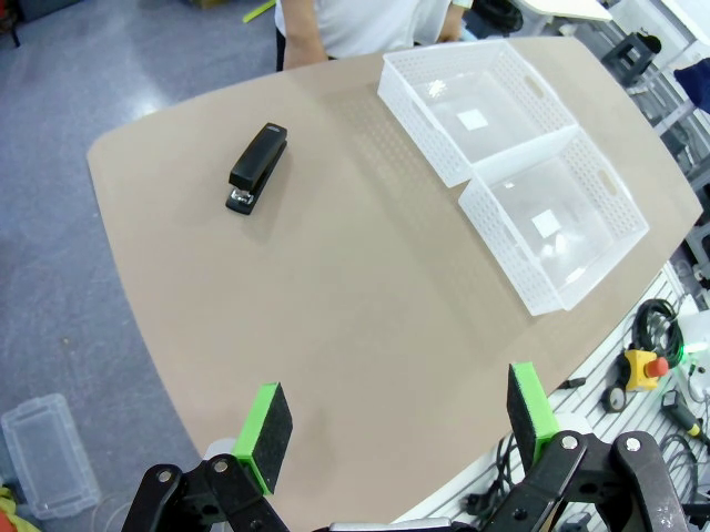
depth from camera for point (622, 113)
[metres] 0.80 m
Any idea how far point (73, 198) is from point (482, 381) in metres? 1.58 m
I want to know how far point (73, 198) is from the camera. [metres] 1.30 m
So how far away from us is point (115, 72) in this picture in metres? 1.55 m
Could you estimate how far point (482, 381) is from the camera in metres? 0.47 m
Depth check: which is nearer the camera, point (293, 484) or point (265, 30)? point (293, 484)
